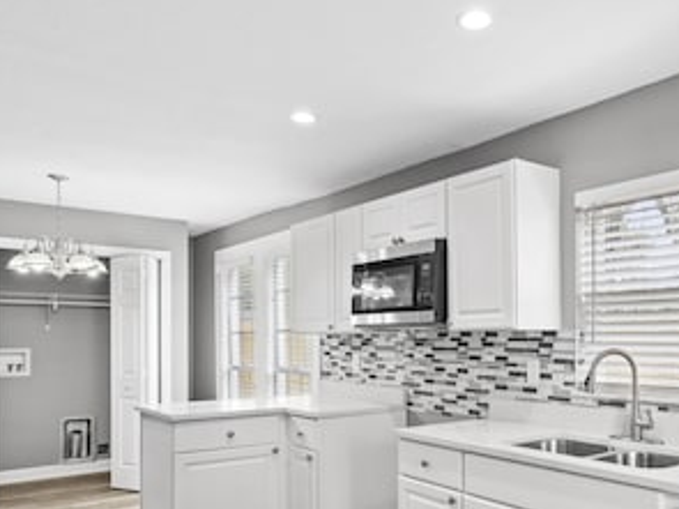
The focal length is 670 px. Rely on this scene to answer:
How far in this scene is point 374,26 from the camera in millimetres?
2523

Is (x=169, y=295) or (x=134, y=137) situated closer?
(x=134, y=137)

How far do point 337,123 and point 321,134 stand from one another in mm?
227

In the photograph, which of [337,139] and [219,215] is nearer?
[337,139]

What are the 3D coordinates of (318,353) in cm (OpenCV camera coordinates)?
(-13, 76, 509)

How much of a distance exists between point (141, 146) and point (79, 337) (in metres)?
3.59

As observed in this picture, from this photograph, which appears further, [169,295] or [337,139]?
[169,295]

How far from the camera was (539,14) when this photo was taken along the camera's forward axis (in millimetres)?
2338

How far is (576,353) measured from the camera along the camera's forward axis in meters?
2.99

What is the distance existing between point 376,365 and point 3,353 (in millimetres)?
4116

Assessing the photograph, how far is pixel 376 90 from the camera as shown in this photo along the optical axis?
3.13 m

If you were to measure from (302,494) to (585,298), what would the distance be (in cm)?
197

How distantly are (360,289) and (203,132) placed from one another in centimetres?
119

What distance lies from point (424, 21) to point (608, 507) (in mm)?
1784

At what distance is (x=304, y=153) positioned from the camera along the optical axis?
4191 millimetres

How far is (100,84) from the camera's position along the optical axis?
127 inches

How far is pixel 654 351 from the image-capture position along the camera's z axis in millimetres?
2638

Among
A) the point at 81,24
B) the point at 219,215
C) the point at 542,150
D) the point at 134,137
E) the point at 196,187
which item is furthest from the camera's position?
the point at 219,215

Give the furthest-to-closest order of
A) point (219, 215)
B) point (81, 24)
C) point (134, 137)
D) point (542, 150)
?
point (219, 215), point (134, 137), point (542, 150), point (81, 24)

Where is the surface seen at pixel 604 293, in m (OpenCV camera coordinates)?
(1.22, 0.18, 2.91)

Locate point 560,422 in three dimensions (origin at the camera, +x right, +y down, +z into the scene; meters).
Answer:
(1.06, 0.80, 2.99)

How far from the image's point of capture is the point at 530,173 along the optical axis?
3083 mm

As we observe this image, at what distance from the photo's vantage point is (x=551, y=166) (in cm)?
324
